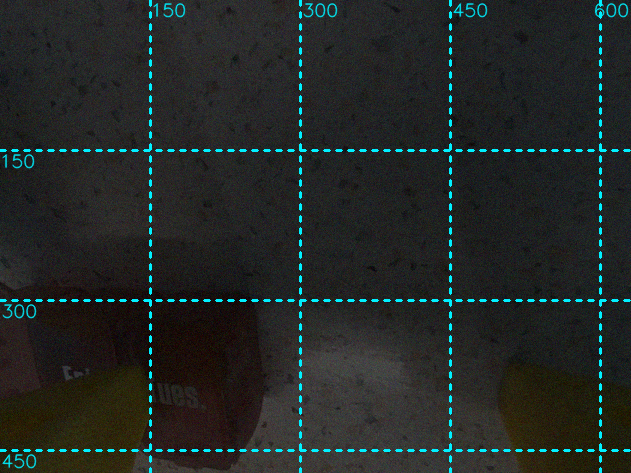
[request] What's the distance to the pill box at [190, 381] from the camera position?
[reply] 9.1 centimeters
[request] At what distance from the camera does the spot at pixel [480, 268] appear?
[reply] 8.9 centimeters
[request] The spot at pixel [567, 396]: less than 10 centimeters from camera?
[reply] yes
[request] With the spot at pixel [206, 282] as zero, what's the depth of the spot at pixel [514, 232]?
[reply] -2.5 centimeters
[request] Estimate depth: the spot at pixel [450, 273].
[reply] 9.1 centimeters
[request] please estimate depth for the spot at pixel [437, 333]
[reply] 9.5 centimeters
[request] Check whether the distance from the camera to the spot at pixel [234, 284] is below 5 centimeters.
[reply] no
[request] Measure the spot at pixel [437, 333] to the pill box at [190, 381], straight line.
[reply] 5.9 centimeters
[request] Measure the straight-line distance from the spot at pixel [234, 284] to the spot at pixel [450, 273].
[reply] 5.6 centimeters
